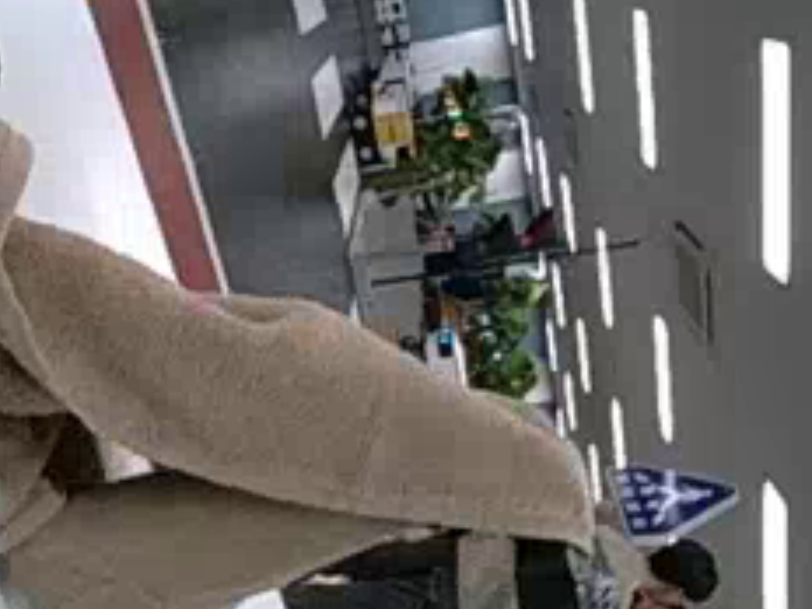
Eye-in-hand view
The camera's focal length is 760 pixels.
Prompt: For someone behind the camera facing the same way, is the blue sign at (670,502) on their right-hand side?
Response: Yes

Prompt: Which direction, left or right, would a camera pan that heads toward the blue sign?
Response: Right

